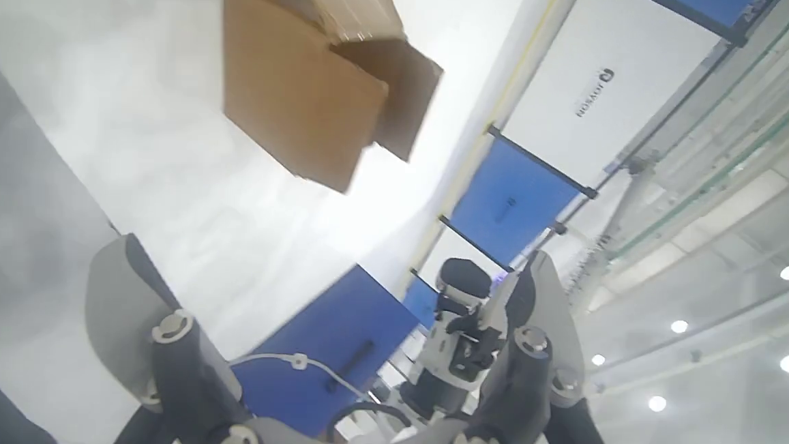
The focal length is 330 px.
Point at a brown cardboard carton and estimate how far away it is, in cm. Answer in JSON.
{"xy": [325, 74], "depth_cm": 17.2}
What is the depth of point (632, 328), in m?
4.872
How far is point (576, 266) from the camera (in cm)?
519.4
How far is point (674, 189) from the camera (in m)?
4.133
